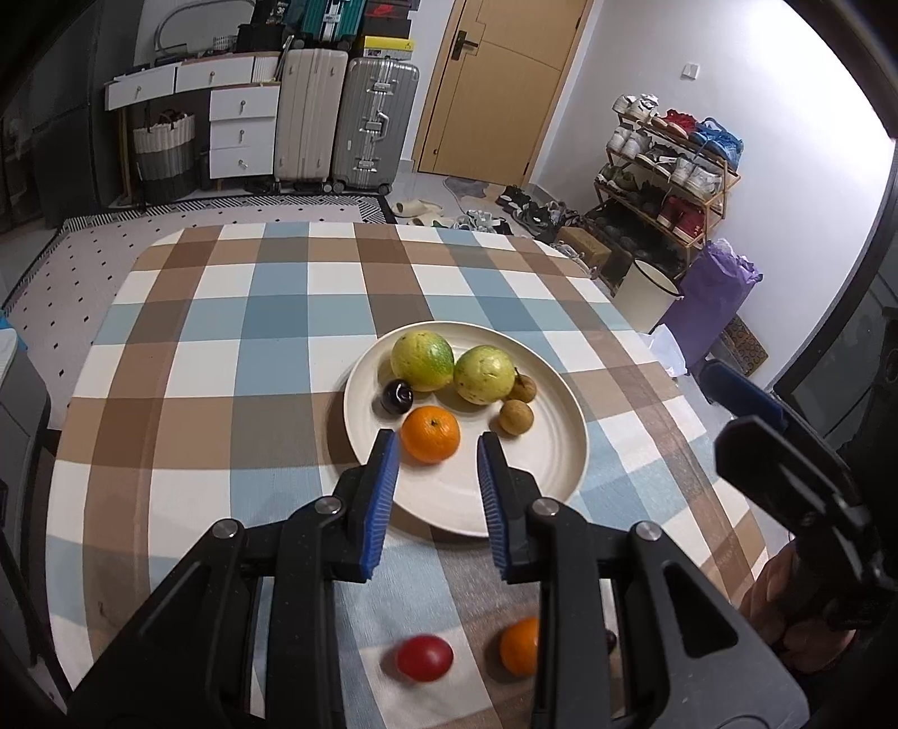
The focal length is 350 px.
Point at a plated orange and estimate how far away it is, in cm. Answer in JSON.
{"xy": [429, 442], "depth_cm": 23.2}
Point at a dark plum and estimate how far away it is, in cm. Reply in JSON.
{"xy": [398, 395], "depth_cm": 26.0}
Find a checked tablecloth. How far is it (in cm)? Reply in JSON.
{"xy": [224, 364], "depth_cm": 26.7}
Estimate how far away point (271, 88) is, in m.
1.181
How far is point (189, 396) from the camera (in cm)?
23.3
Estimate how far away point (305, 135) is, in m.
1.434
